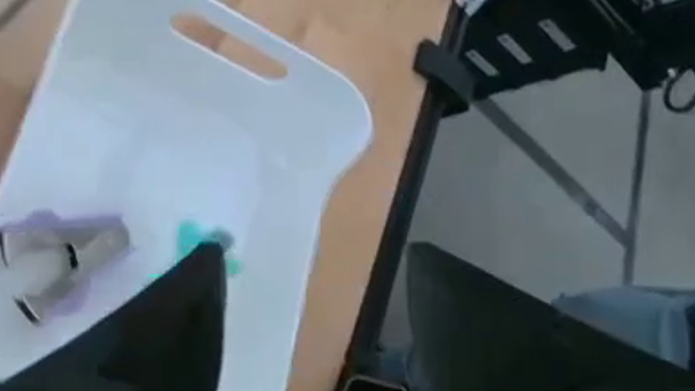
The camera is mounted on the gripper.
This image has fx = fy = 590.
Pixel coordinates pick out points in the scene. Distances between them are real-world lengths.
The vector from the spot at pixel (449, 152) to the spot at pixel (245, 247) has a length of 1.53 m.
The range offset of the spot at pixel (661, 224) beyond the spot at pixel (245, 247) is 2.33 m.
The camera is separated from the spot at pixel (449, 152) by 1.78 m.
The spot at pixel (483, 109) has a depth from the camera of 1.93 m.
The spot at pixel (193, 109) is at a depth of 0.29 m.
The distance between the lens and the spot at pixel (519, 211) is 1.98 m.
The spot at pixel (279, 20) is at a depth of 0.35 m.
